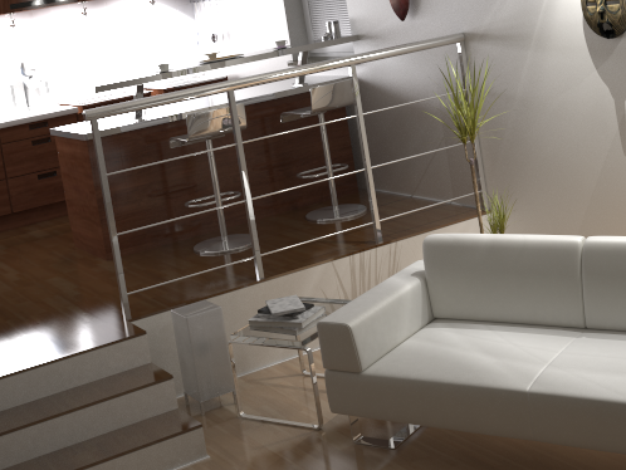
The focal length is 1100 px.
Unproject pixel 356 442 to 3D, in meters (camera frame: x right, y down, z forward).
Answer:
(0.17, 0.86, 4.88)

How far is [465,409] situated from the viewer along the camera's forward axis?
4.34 m

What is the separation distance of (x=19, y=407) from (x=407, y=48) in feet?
9.24

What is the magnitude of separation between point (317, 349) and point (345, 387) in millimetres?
1413

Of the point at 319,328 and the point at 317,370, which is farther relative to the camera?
the point at 317,370

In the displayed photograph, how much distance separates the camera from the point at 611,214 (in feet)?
18.8

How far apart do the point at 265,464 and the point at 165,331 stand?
1.06 metres

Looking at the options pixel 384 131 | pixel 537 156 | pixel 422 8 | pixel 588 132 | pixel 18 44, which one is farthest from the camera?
pixel 18 44

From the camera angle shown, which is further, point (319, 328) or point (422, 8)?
point (422, 8)

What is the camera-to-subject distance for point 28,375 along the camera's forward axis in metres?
5.00

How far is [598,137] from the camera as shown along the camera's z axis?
18.6 feet

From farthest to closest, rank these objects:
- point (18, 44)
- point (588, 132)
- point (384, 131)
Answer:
point (18, 44)
point (384, 131)
point (588, 132)

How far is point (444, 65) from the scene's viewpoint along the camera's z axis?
656 centimetres

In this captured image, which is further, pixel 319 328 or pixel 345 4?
pixel 345 4

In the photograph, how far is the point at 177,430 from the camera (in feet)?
16.0

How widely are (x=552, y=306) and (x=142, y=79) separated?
2.94 m

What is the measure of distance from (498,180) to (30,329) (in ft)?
8.96

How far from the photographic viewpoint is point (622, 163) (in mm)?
5578

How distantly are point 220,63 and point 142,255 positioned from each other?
50.0 inches

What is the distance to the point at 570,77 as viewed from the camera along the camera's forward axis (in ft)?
18.7

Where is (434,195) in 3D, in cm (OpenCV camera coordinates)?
(75, -26, 701)

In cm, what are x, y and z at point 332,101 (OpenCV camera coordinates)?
(12, -81, 671)

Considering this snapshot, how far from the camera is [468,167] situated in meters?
6.64
